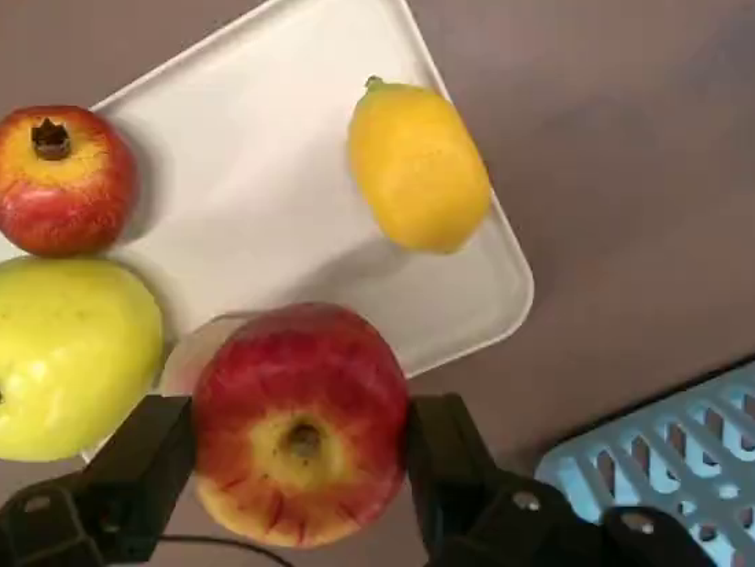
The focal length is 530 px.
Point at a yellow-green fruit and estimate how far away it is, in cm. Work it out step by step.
Pixel: (43, 357)
Endpoints: (43, 258), (43, 461)
Span in the image = 461 − 258 = 203 px
Physical span ≈ 10.1 cm
Distance from the camera = focal length × physical span ÷ span in the image = 530 × 10.1 ÷ 203 = 26.4 cm
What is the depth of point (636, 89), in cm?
27.3
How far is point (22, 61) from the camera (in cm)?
30.3
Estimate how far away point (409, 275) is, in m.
0.305
